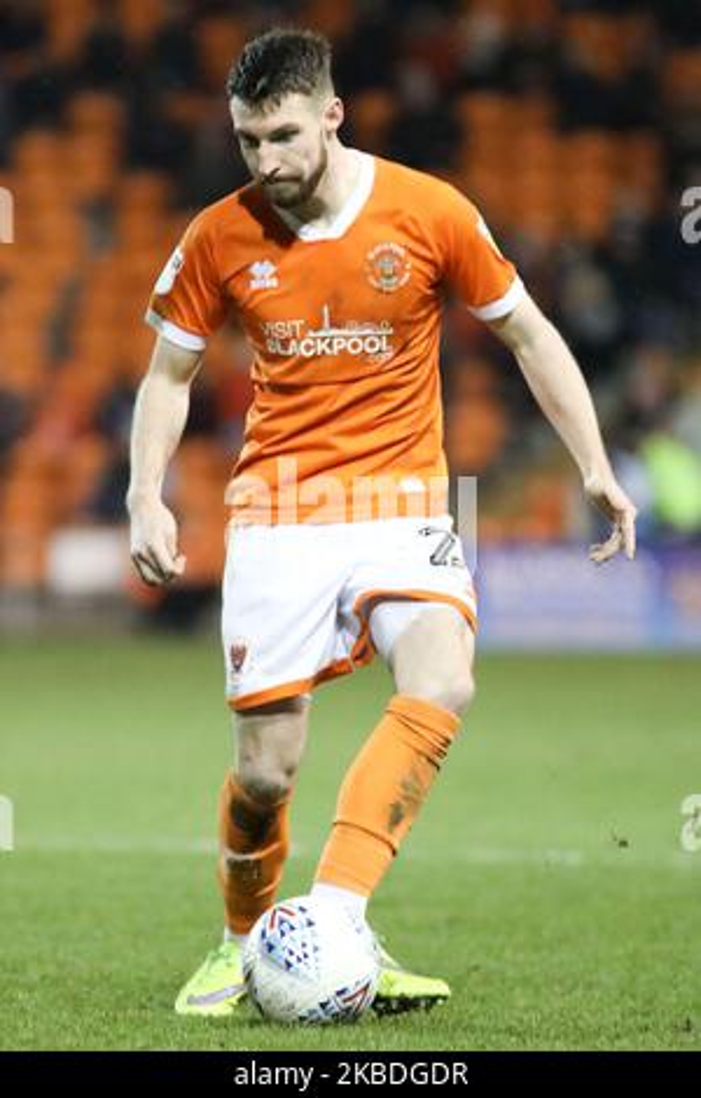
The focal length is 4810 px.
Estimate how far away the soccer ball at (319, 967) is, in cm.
894.5
